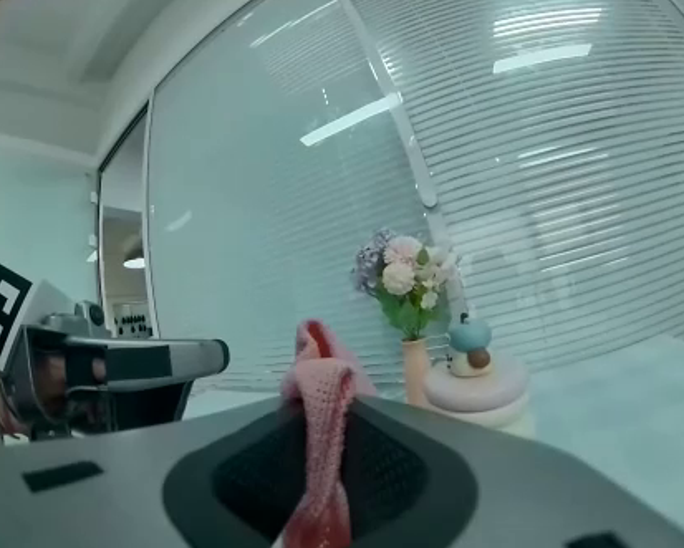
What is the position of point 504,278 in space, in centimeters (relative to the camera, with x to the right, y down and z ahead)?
(32.4, 1.0, 45.3)

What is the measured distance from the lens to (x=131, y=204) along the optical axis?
179.4 cm

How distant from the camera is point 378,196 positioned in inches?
21.86

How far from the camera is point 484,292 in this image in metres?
0.468

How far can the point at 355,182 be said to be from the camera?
577 millimetres

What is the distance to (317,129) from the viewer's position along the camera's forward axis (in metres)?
0.615

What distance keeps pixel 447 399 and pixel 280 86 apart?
2.932ft

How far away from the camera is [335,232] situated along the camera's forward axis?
59.6 centimetres

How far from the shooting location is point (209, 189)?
0.772 m

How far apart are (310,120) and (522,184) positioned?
55.1 cm

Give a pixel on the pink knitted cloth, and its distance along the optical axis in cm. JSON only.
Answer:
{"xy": [317, 464], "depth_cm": 8.7}

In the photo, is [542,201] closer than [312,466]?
No

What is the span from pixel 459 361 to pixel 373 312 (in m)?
0.427

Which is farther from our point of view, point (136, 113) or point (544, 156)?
point (136, 113)

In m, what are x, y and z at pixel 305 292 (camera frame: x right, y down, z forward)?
(-0.092, 0.047, 0.627)

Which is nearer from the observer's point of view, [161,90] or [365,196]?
[365,196]

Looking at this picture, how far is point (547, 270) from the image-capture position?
0.419 metres

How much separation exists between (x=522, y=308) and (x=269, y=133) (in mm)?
799
